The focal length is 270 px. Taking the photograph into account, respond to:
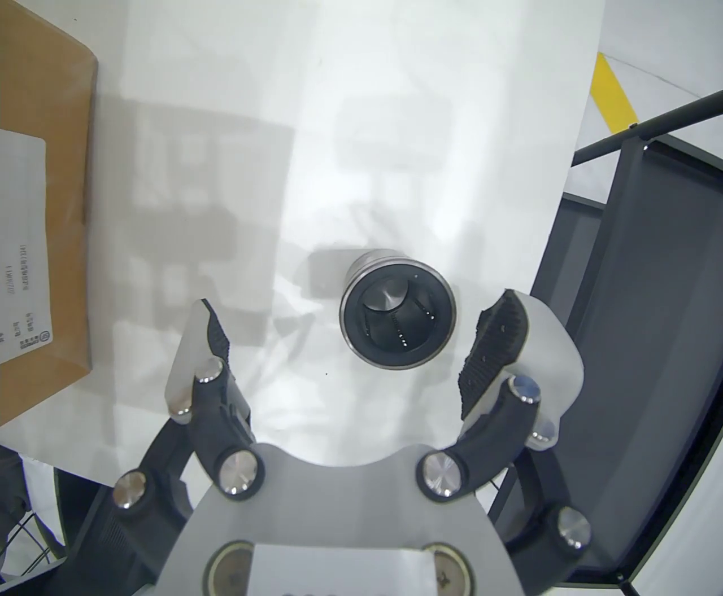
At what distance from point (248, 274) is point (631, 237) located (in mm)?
513

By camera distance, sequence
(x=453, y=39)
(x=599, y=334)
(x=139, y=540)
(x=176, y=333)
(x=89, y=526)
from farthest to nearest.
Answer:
(x=89, y=526), (x=599, y=334), (x=176, y=333), (x=453, y=39), (x=139, y=540)

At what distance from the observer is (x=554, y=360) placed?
76 millimetres

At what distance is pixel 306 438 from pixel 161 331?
0.137 metres

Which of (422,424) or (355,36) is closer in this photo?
(355,36)

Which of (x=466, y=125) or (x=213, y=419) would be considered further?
(x=466, y=125)

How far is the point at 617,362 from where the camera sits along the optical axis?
38.2 centimetres

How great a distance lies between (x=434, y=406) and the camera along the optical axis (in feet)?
0.657

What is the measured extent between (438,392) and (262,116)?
0.223 meters

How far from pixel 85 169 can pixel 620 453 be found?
0.755 metres

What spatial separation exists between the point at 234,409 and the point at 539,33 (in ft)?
0.837

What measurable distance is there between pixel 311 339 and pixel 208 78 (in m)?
0.182

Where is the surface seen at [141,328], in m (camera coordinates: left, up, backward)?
(0.158, -0.031, -0.196)

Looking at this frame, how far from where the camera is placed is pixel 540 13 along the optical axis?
146 mm

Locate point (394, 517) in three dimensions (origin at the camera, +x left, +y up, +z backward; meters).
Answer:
(-0.008, -0.045, -0.051)

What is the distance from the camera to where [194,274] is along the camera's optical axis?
18.7 cm

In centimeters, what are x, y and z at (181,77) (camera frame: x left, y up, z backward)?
(10.9, 13.4, -16.1)

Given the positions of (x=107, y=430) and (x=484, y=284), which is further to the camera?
(x=107, y=430)

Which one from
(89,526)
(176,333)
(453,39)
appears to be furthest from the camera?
(89,526)

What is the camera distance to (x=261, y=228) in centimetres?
17.9

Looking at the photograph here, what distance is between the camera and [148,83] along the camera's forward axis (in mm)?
162

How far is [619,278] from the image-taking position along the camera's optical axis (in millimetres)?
369

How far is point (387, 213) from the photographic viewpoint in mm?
174
